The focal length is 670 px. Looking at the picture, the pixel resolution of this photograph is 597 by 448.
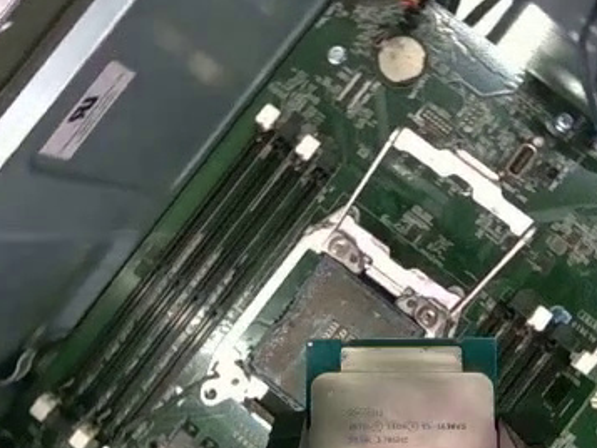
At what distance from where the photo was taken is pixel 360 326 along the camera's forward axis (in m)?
0.275

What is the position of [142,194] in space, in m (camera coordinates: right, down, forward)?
(-0.058, -0.011, 0.259)

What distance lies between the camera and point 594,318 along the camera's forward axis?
26.8 centimetres

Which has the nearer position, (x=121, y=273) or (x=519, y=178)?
(x=519, y=178)

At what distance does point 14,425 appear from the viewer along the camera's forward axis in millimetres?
298

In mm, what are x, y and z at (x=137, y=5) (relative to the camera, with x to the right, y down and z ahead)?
(-34, -47, 143)

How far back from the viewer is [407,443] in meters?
0.154

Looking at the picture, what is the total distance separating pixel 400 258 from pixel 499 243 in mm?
42

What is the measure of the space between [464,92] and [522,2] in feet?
0.181

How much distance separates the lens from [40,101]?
0.141 meters

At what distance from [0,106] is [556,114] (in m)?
0.215

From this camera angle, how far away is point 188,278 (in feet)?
0.942

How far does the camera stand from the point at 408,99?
0.914 ft

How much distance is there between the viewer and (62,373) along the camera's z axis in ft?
0.960

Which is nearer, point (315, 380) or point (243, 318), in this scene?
point (315, 380)

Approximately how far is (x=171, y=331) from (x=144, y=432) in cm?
4.3

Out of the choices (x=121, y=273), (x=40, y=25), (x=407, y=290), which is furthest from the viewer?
(x=121, y=273)

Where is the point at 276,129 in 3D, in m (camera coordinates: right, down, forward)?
(-0.008, -0.039, 0.271)

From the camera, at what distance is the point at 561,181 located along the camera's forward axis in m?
0.271

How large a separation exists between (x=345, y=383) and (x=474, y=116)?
0.516 ft

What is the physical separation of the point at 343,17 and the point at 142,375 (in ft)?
0.572

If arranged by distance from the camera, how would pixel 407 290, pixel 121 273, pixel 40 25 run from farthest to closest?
pixel 121 273, pixel 407 290, pixel 40 25

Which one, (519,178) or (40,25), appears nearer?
(40,25)
